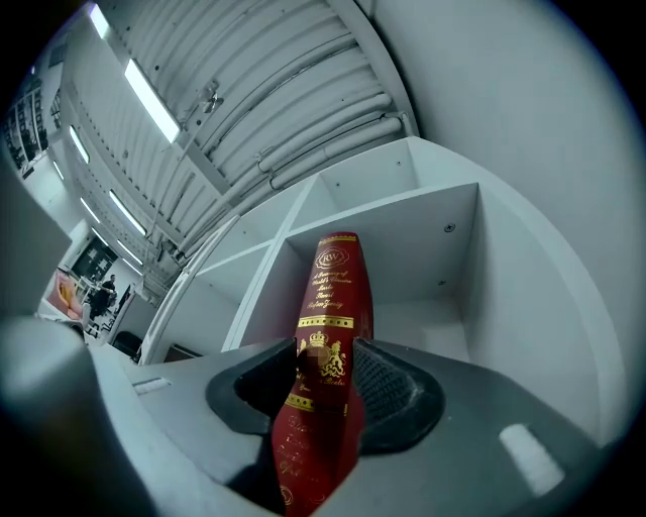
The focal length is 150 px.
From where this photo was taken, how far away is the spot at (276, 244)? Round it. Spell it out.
twenty-three centimetres
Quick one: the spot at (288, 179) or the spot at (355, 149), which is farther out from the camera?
the spot at (288, 179)
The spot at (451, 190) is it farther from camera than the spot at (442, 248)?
no
